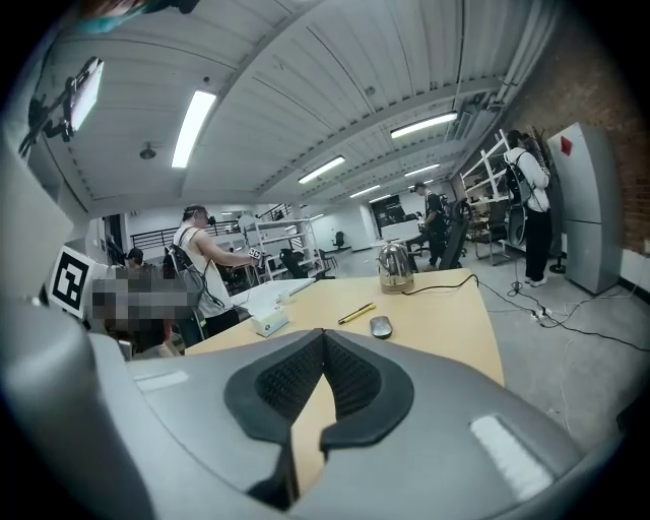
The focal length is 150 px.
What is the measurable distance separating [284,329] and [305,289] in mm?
519

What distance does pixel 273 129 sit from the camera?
1.89 meters

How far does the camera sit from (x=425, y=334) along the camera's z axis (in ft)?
1.11

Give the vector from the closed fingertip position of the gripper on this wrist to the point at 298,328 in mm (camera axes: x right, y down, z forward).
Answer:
(-101, 241, 466)

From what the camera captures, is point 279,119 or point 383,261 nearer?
point 383,261

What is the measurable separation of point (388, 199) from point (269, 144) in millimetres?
4446

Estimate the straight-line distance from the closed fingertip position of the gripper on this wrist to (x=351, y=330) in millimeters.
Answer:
422

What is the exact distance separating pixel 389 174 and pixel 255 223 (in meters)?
4.65

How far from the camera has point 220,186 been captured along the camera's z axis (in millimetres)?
2913

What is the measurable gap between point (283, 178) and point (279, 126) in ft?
4.56

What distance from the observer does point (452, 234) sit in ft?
3.19

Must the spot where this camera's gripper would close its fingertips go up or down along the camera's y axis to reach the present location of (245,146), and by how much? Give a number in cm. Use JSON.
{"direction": "up", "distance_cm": 181.0}

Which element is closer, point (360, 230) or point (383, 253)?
point (383, 253)

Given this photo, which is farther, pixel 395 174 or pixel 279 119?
pixel 395 174

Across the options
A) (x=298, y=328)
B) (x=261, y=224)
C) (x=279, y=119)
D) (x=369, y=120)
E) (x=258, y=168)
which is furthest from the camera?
(x=261, y=224)

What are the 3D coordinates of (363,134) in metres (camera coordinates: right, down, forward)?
(0.748, -2.372, 2.545)

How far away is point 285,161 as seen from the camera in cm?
290.9

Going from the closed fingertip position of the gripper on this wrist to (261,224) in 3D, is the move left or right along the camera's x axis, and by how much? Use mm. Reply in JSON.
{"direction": "left", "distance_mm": 1475}

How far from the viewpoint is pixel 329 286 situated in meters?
1.02

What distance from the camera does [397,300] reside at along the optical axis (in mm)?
568

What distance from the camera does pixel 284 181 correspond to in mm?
3813

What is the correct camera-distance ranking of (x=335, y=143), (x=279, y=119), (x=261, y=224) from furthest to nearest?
(x=261, y=224)
(x=335, y=143)
(x=279, y=119)

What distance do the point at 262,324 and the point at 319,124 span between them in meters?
2.79

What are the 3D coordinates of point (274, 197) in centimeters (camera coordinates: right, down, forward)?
(-154.6, -175.3, 444.0)

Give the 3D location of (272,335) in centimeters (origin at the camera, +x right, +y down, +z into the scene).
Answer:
(-20.9, 32.3, 55.6)

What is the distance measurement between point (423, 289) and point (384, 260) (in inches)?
7.96

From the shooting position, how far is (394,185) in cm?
496.8
